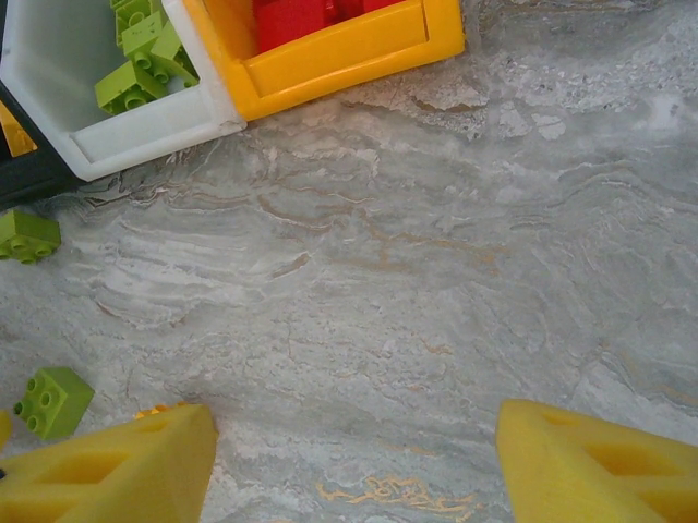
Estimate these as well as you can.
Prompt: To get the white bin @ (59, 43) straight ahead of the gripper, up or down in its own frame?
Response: up

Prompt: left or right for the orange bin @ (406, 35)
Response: right

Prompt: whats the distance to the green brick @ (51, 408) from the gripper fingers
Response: 9.8 in

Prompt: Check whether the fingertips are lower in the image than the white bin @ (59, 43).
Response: yes

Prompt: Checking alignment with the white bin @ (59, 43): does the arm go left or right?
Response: left

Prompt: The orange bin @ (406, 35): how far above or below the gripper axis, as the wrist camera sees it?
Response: 3.3 in up

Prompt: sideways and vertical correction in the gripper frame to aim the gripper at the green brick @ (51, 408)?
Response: 7.1 in left and 4.6 in down

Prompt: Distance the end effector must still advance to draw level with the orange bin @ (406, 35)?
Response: 6.0 in

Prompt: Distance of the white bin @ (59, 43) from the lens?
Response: 10.8 in

